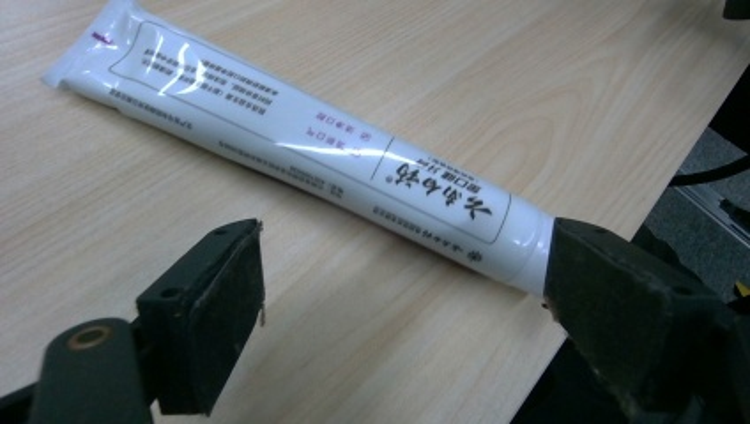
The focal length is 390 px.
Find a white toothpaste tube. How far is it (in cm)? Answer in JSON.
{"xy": [138, 66], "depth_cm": 13.5}
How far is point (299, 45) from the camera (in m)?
0.17
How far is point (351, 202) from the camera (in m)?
0.13
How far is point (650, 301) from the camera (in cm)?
6.3
